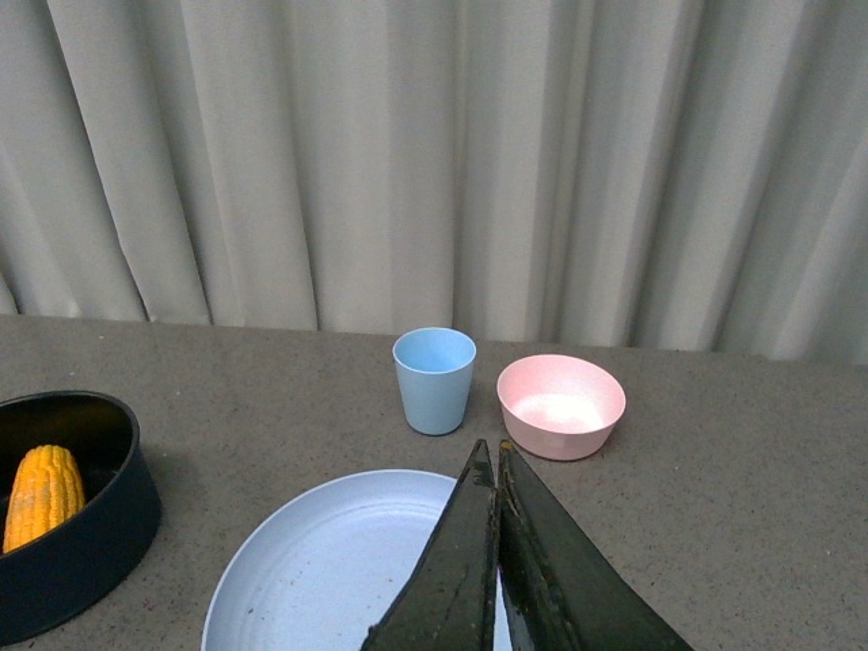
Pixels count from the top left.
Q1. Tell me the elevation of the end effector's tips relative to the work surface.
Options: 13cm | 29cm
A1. 29cm

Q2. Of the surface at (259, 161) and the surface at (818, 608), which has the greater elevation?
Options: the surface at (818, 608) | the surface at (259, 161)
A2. the surface at (259, 161)

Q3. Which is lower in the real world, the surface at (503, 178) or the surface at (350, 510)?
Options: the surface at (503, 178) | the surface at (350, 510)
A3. the surface at (350, 510)

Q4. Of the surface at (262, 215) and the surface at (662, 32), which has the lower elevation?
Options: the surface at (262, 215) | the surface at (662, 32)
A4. the surface at (262, 215)

